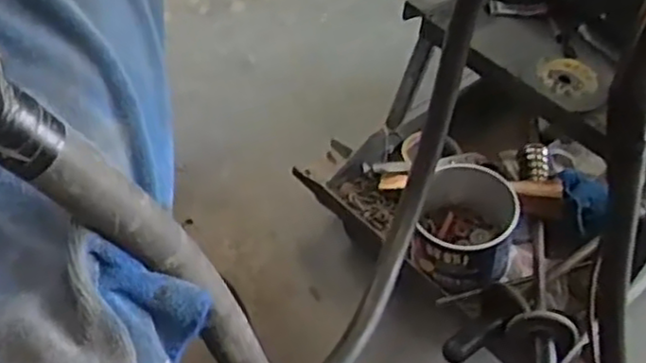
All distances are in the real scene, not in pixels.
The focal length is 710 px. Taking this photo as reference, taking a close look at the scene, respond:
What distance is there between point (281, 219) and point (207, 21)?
1.786 ft

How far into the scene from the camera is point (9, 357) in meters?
0.238

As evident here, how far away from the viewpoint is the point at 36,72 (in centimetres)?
33.4

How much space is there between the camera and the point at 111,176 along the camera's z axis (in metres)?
0.262

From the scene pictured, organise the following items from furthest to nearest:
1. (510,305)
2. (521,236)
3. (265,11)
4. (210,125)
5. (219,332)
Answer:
(265,11), (210,125), (521,236), (510,305), (219,332)

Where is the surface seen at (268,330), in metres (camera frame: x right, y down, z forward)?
(-0.074, 0.200, 0.959)

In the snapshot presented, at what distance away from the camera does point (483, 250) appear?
85.1cm

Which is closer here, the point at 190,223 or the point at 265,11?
the point at 190,223

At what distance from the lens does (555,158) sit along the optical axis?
109.3cm

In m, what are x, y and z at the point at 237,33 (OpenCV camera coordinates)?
(-0.173, -0.300, 1.438)

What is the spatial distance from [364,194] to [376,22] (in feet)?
2.062

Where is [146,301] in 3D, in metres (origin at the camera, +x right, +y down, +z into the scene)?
(-0.070, 0.047, 0.284)

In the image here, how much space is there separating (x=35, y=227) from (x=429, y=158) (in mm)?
461

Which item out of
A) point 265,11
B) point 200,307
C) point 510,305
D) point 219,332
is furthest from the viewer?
point 265,11

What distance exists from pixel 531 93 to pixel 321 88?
2.172 ft

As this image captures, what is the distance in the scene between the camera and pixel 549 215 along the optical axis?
3.088 feet

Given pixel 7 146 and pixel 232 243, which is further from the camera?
pixel 232 243

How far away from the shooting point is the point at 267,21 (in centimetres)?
144.9

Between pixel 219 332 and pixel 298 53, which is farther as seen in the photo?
pixel 298 53

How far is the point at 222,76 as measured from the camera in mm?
1383

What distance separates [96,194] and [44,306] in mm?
44

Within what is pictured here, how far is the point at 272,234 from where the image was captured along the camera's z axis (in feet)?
3.655

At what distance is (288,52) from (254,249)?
468 millimetres
